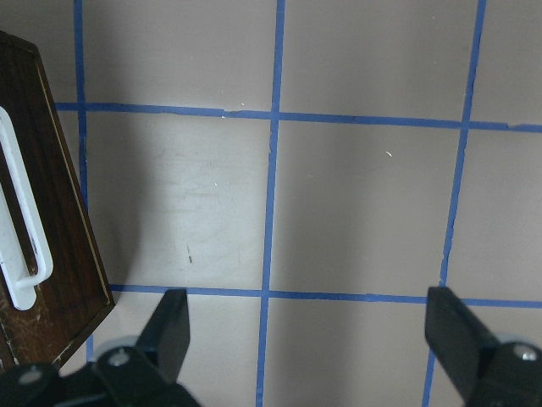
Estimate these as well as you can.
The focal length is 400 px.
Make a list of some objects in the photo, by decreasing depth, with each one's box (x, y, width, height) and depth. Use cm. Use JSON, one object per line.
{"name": "dark wooden box", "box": [0, 31, 114, 340], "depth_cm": 42.7}
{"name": "white plastic handle", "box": [0, 107, 53, 203], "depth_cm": 35.5}

